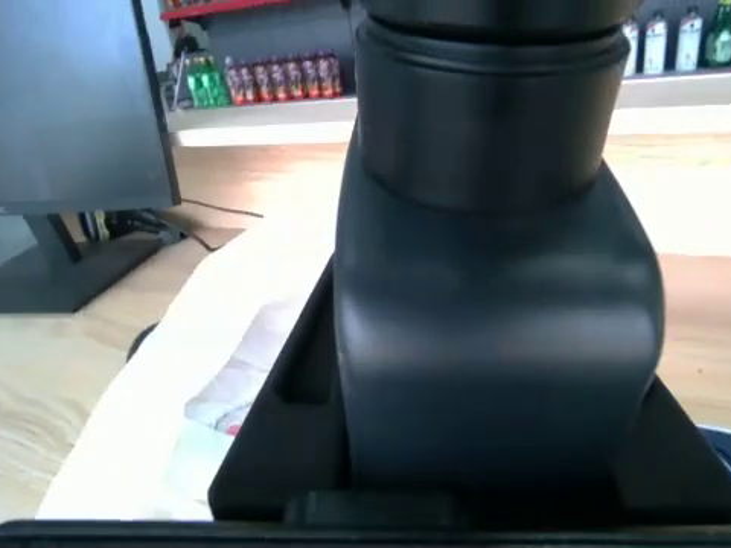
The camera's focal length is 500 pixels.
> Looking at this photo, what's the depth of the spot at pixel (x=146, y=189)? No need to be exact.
0.60 m
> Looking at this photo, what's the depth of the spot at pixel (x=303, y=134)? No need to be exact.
0.52 m
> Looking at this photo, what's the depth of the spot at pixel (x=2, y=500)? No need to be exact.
0.38 m
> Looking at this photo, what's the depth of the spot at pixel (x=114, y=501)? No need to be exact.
0.32 m
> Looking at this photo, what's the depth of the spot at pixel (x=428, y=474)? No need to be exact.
0.07 m
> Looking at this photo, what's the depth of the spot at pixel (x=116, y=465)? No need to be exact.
0.34 m
